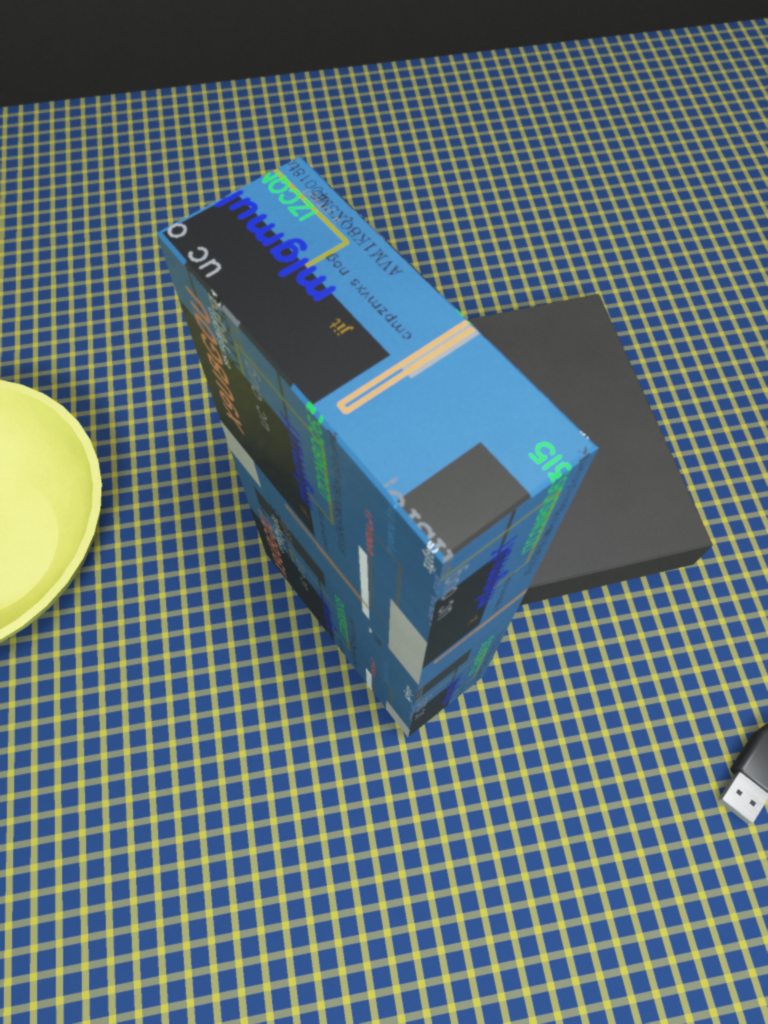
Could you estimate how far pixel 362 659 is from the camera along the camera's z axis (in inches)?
10.57

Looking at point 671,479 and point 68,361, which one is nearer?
point 671,479

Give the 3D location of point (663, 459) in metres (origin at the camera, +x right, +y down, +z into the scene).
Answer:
(0.110, -0.021, 0.313)

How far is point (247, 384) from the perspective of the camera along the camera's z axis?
0.172 meters

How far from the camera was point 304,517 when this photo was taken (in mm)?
207

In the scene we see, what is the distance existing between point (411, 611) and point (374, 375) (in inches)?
2.06

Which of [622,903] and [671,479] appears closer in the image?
[622,903]

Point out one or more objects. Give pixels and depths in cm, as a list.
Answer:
- box (372,434): 14.1 cm

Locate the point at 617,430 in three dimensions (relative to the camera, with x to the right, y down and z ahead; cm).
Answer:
(9.4, -3.3, 31.8)

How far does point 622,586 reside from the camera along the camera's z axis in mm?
313

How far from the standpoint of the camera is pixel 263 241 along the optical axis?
0.160m

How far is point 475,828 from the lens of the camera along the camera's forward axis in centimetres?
27.5

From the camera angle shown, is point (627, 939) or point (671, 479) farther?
point (671, 479)

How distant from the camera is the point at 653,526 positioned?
0.986 feet

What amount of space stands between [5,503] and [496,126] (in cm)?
31.1

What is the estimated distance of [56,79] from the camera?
0.545 meters

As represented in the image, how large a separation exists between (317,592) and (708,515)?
0.556ft

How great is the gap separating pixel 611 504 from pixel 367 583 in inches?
5.81
